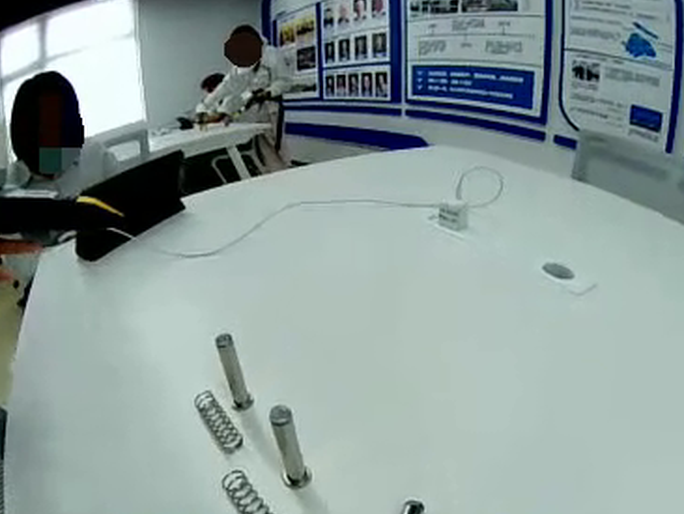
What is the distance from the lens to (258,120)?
252.7 centimetres

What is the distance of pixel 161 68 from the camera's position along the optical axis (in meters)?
3.822

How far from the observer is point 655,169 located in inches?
30.09

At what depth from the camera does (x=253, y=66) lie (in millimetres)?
2383

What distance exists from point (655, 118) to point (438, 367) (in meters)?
2.004

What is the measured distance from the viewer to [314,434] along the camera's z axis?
233mm

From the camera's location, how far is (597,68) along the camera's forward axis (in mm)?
1588

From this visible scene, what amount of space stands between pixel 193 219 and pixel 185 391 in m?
0.451

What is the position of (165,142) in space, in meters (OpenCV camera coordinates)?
(-1.071, -0.748, 2.198)

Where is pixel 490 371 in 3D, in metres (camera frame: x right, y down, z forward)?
(0.114, 0.084, 0.277)

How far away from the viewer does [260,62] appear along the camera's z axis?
2384 millimetres

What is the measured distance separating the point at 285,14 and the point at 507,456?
4.670 meters

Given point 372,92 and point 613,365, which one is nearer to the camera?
point 613,365

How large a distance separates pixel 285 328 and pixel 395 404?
0.132 m

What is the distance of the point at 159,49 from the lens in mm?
3732

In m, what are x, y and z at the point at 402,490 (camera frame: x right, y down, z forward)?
(0.034, 0.129, 0.190)

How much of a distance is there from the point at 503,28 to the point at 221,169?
1.929 m

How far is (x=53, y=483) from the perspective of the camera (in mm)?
191

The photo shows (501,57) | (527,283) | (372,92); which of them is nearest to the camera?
(527,283)

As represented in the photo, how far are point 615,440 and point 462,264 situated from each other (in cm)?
27.0

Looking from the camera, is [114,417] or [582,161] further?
[582,161]

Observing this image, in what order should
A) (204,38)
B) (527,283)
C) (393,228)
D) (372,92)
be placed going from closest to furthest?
(527,283) < (393,228) < (372,92) < (204,38)
